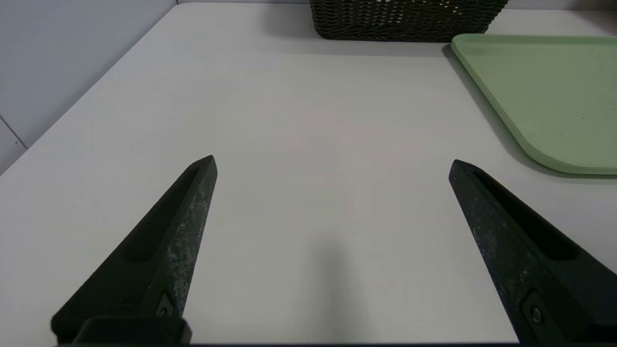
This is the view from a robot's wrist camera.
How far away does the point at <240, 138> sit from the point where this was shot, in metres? Maybe 0.277 m.
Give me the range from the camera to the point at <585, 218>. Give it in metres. I'd say 0.215 m.
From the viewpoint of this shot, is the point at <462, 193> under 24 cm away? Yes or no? Yes.
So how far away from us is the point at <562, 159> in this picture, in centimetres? About 25.6 cm from the camera.
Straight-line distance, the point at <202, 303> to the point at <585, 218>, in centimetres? Just about 25.6 cm.
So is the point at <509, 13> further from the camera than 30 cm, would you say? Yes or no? Yes.
